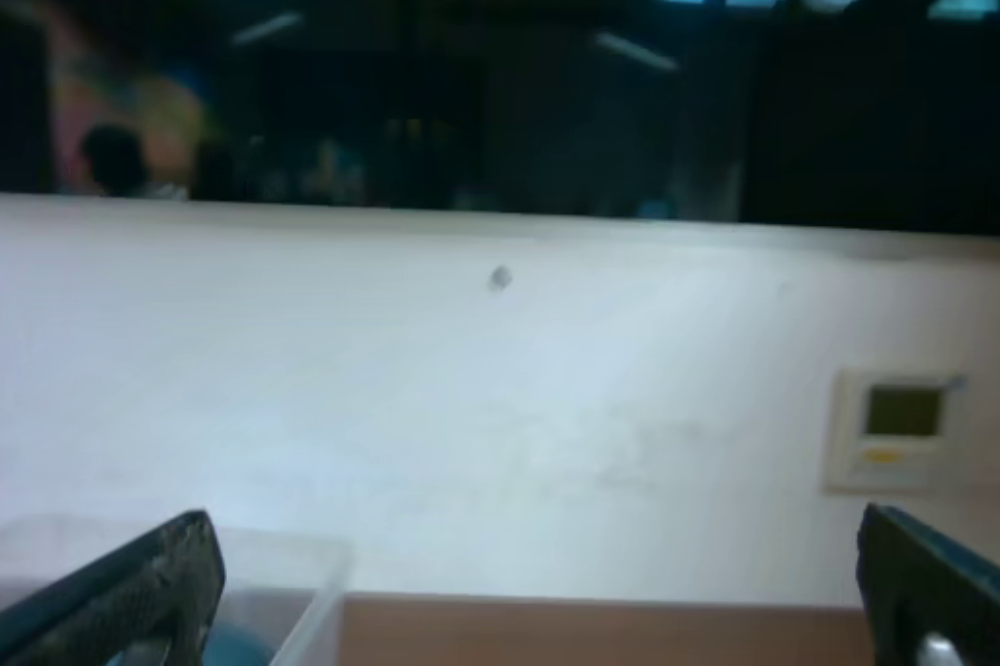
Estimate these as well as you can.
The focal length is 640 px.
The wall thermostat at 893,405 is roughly 11.7cm across.
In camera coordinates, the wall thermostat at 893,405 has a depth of 62.0cm.
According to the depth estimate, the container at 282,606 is 49.0cm from the camera.
